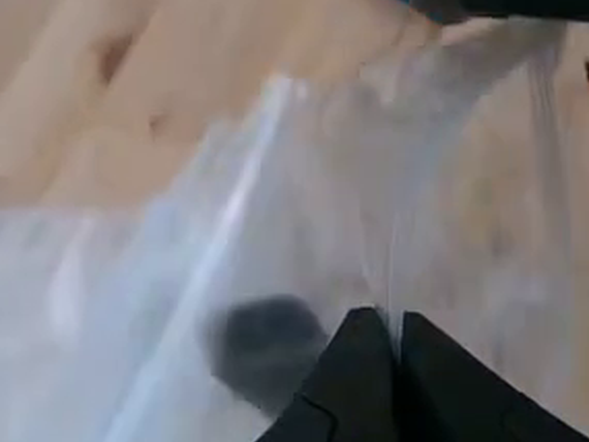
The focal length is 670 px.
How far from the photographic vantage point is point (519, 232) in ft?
0.823

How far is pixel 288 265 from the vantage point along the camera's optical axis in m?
0.260

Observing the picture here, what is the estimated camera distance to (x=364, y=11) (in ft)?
1.014

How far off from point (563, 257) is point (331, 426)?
21.1cm

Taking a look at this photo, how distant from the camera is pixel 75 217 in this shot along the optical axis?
27.7 cm

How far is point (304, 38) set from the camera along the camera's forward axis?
30.5 cm

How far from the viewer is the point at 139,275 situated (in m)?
0.263

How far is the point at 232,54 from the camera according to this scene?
0.305 m

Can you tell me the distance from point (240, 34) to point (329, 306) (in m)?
0.137

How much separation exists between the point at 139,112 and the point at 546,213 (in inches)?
6.93

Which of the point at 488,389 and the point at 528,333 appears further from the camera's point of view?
the point at 528,333

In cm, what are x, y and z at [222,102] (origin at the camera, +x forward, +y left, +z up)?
(29.5, 3.1, 5.2)

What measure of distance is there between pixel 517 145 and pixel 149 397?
6.73 inches

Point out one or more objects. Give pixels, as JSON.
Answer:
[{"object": "clear plastic bag", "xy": [182, 323]}]

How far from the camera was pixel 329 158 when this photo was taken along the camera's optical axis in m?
0.275

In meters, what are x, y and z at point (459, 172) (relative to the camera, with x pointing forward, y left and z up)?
(0.262, -0.066, 0.019)

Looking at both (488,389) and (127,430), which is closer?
(488,389)

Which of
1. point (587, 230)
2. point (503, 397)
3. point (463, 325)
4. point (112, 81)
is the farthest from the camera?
point (112, 81)
